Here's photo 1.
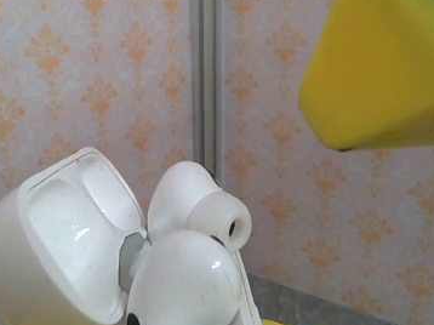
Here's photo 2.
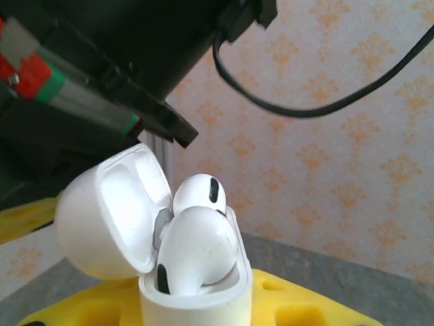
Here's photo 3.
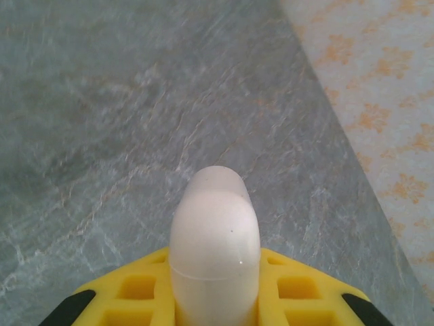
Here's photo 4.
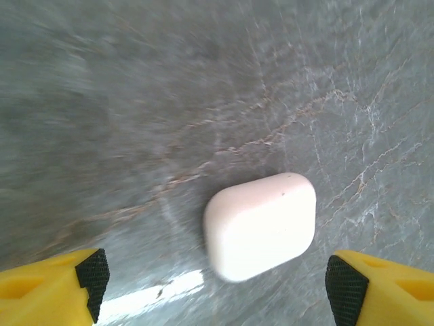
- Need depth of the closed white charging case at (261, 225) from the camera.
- 4.5 inches
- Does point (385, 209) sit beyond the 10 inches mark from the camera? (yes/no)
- no
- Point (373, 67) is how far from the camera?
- 6.7 inches
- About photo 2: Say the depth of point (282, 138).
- 25.3 inches
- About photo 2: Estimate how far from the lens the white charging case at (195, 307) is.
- 2.0 inches
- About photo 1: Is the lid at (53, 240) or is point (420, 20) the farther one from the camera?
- point (420, 20)
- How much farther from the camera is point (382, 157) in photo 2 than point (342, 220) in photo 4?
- 15.8 inches
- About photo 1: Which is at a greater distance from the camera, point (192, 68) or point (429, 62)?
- point (192, 68)
